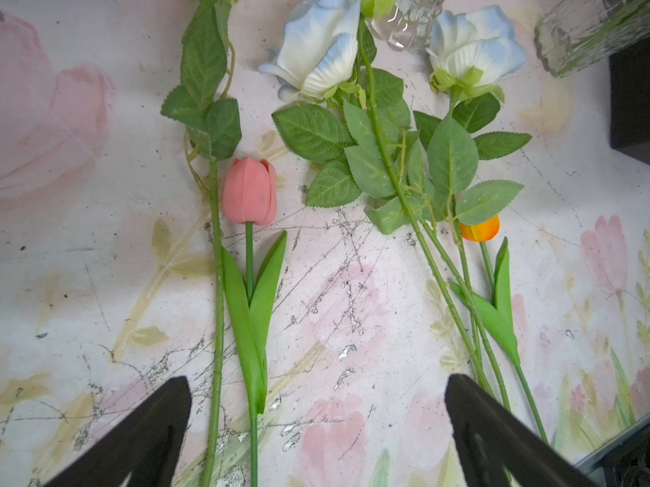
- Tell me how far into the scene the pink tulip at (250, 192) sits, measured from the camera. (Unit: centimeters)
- 17.2 cm
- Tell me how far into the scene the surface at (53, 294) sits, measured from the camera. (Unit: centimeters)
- 15.9 cm
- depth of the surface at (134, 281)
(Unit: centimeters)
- 17.5 cm
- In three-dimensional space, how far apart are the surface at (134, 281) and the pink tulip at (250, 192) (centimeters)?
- 9.3 cm
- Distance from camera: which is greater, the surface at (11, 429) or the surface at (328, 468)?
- the surface at (328, 468)
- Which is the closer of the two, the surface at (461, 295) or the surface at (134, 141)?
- the surface at (134, 141)
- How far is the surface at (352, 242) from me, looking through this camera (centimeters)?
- 23.6 cm
